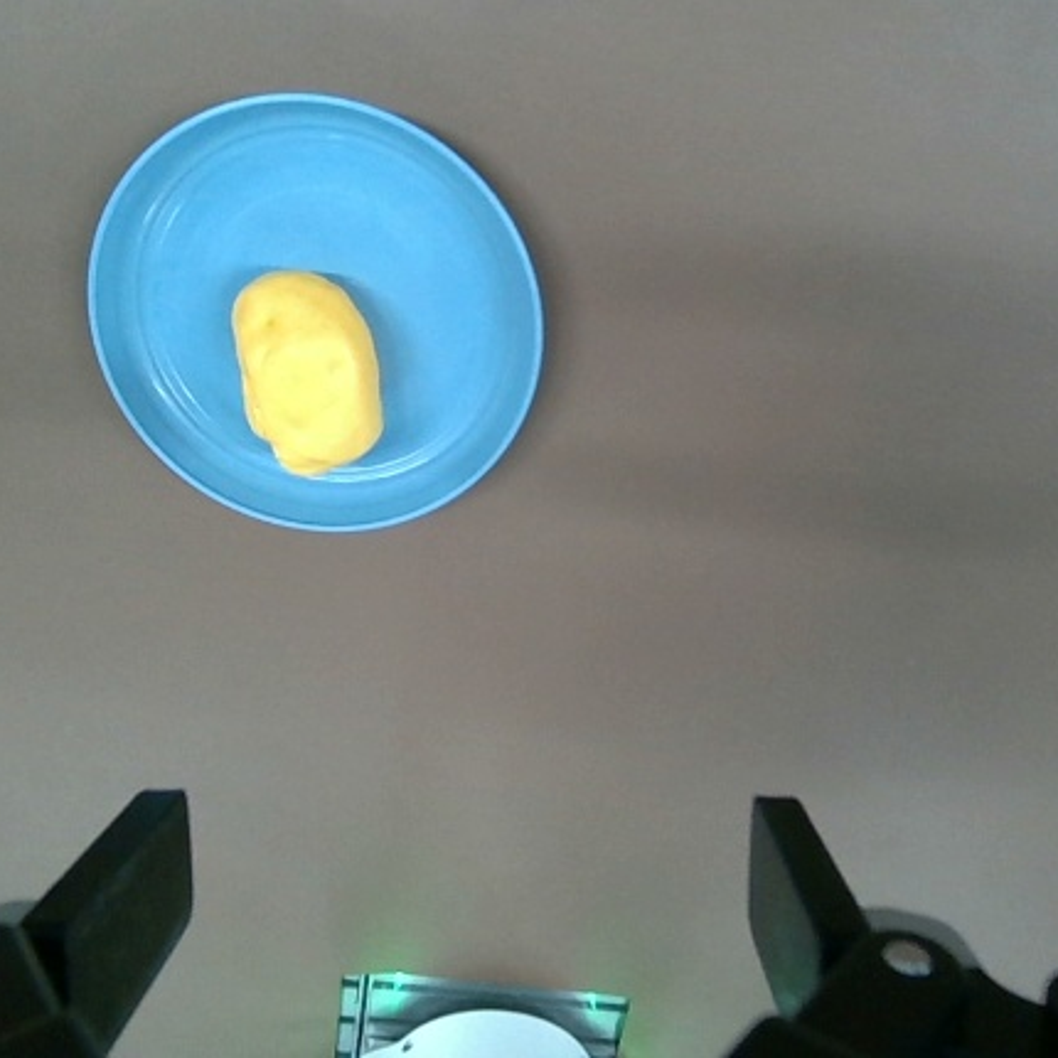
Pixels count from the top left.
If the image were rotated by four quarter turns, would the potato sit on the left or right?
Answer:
left
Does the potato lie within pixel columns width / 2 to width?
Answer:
no
